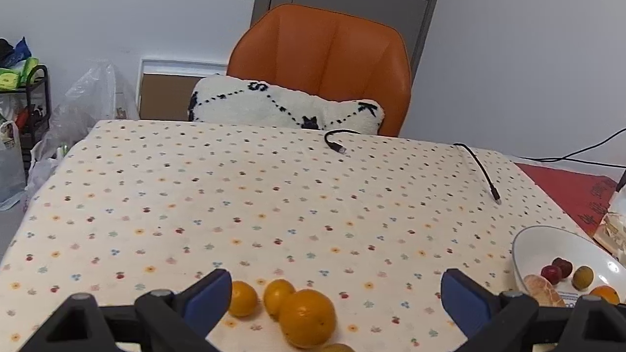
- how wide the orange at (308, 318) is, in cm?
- 3.7 cm
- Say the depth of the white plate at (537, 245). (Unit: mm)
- 367 mm
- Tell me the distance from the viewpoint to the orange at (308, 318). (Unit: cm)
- 22.1 cm
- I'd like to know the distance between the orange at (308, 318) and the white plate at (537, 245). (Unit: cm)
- 28.6 cm
